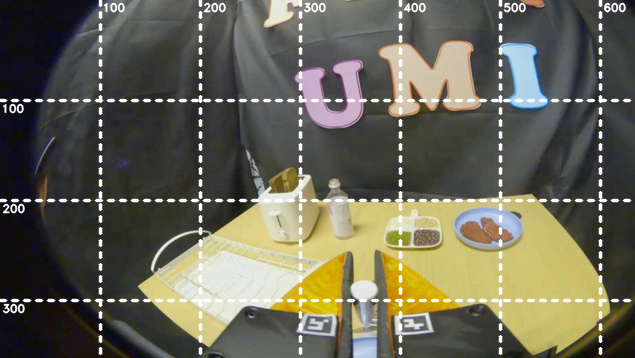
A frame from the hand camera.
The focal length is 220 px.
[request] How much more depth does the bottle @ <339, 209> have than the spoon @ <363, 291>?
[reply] 0.486 m
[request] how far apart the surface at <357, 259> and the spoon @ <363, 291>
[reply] 0.478 m
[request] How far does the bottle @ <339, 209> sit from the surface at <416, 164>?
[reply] 0.413 m
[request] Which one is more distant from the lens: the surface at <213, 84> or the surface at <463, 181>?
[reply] The surface at <213, 84>
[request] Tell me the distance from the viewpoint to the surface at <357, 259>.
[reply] 0.534 m
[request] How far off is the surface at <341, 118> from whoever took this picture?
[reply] 0.872 m
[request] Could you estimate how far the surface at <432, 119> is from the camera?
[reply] 0.702 m
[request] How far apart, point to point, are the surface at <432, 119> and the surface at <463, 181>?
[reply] 0.297 m
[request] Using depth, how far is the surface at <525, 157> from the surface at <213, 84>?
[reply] 1.406 m
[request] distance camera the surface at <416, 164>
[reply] 0.792 m
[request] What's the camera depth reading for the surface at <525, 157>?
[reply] 0.545 m
